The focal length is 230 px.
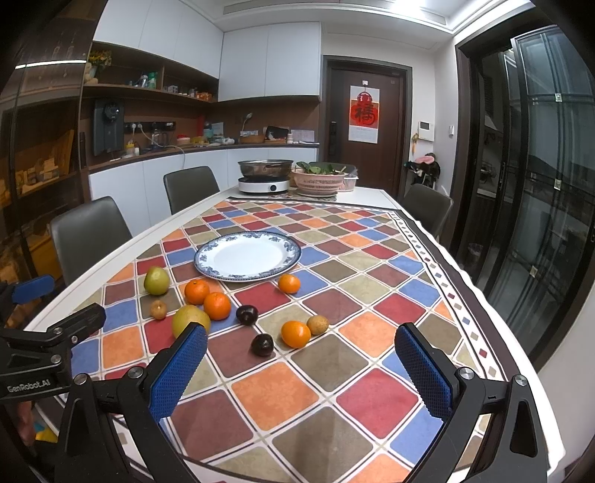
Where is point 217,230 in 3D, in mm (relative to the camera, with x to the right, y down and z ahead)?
(-225, -70, 590)

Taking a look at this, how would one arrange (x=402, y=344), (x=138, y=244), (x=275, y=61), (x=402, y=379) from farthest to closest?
1. (x=275, y=61)
2. (x=138, y=244)
3. (x=402, y=379)
4. (x=402, y=344)

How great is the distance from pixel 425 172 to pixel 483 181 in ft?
2.061

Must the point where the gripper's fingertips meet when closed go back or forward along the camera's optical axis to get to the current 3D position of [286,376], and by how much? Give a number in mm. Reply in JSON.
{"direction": "forward", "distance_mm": 91}

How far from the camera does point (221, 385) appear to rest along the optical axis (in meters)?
0.202

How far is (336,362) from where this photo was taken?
239 mm

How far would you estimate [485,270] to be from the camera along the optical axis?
1293mm

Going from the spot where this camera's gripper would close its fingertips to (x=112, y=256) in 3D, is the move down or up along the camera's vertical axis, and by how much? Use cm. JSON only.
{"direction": "up", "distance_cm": 3.6}

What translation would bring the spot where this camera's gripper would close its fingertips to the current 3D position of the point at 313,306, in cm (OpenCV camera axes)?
(1.7, 3.7, 20.0)

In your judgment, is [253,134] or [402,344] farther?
[253,134]

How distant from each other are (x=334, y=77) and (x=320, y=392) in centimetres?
275.2

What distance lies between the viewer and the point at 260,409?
181 millimetres

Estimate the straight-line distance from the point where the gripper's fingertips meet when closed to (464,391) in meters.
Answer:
0.095

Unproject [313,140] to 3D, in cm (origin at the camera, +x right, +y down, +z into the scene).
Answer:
(12.8, -116.2, 211.0)

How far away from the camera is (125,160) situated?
85.8 centimetres

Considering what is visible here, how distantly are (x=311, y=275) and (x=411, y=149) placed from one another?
230.3 centimetres

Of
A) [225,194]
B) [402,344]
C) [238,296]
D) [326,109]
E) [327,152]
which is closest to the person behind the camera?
[402,344]

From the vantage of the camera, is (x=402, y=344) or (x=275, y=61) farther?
(x=275, y=61)

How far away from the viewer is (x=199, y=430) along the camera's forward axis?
150 millimetres

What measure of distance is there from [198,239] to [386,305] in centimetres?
45.1

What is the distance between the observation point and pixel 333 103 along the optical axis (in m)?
2.085

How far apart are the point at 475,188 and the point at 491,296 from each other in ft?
3.176

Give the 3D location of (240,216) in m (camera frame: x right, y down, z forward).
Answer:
(-0.190, -0.124, 0.697)

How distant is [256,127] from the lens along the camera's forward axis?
211.2 cm

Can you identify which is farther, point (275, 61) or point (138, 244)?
point (275, 61)

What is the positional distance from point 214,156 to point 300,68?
3.738 feet

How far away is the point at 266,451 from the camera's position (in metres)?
0.142
